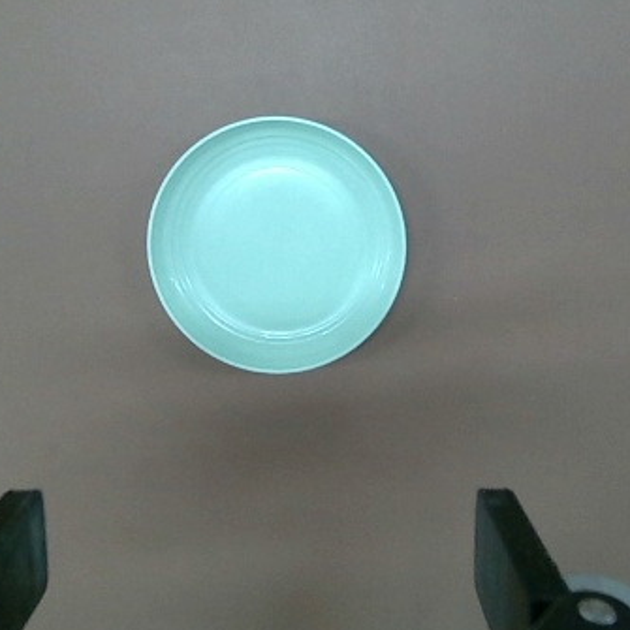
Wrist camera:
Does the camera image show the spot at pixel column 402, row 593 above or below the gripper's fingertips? Below.
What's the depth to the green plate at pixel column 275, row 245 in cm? 57.6 centimeters.
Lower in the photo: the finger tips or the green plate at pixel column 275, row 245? The finger tips.
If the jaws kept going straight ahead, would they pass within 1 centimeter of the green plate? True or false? False.
